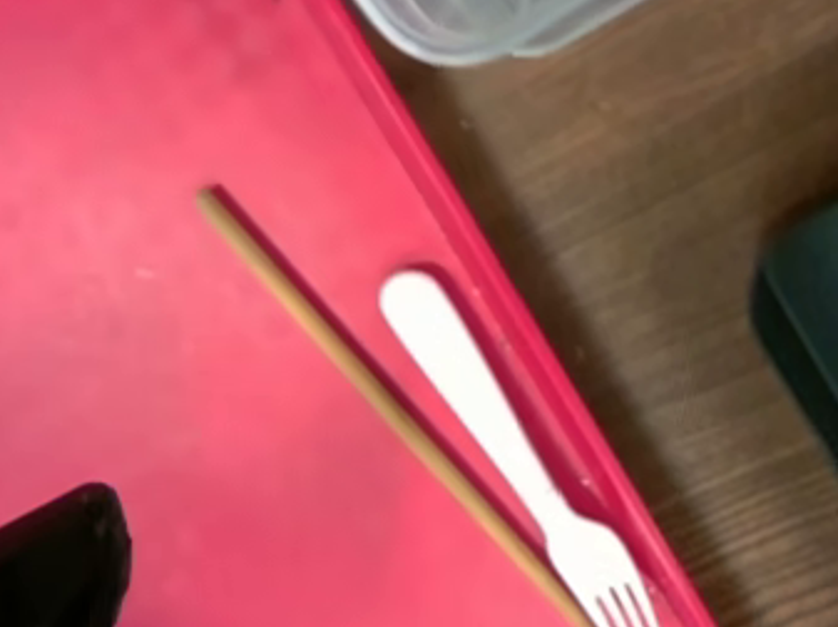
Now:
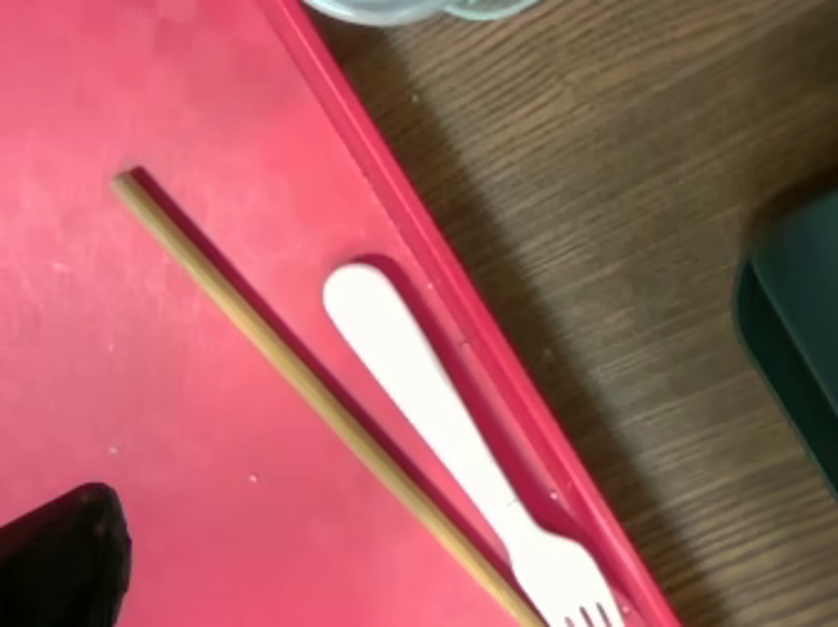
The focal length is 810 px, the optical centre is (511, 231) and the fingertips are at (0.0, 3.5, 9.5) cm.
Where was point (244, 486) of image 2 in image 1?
[302, 474]
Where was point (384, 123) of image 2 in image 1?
[439, 146]
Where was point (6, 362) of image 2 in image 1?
[91, 359]
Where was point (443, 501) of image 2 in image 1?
[486, 488]
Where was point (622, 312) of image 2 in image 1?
[649, 315]
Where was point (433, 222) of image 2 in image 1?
[481, 234]
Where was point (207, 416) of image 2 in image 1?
[272, 408]
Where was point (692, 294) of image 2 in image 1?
[712, 300]
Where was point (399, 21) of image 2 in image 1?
[472, 63]
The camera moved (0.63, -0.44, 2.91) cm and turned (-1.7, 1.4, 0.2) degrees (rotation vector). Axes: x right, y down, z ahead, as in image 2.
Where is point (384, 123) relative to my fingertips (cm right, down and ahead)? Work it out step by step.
Same point in image 1: (439, 146)
Lens distortion: small
With the camera's turn undone = (439, 146) rotated by (1.7, -1.4, -0.2) degrees = (418, 122)
Parallax in x = 418 - 384 = 34 px
Pixels from centre = 418 - 511 = -93 px
Depth = (focal length * move right - pixels from centre * move ahead) / parallax = (810 * 0.63 - (-93) * 2.91) / 34 = (510.3 - (-270.63)) / 34 = 780.93 / 34 = 23.0 cm
Right of the camera = (x - centre x) * depth / focal length = (384 - 511) * 23.0 / 810 = -3.6 cm
Down from the camera = (y - centre y) * depth / focal length = (123 - 231) * 23.0 / 810 = -3.1 cm
Offset = (right, down, depth) - fingertips = (-3.6, -3.1, 23.0) - (0.0, 3.5, 9.5) = (-3.6, -6.6, 13.5) cm
Between the fingers? no
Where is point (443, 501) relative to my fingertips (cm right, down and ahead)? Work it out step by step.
Same point in image 1: (486, 488)
Lens distortion: small
With the camera's turn undone = (486, 488) rotated by (1.7, -1.4, -0.2) degrees = (467, 462)
Parallax in y = 462 - 501 = -39 px
Pixels from centre = 462 - 231 = 231 px
Depth = (focal length * move down - pixels from centre * move ahead) / parallax = (810 * (-0.44) - 231 * 2.91) / (-39) = (-356.4 - 672.21) / (-39) = -1028.61 / (-39) = 26.4 cm
Right of the camera = (x - centre x) * depth / focal length = (443 - 511) * 26.4 / 810 = -2.2 cm
Down from the camera = (y - centre y) * depth / focal length = (501 - 231) * 26.4 / 810 = 8.8 cm
Offset = (right, down, depth) - fingertips = (-2.2, 8.8, 26.4) - (0.0, 3.5, 9.5) = (-2.2, 5.3, 16.9) cm
Between the fingers? no
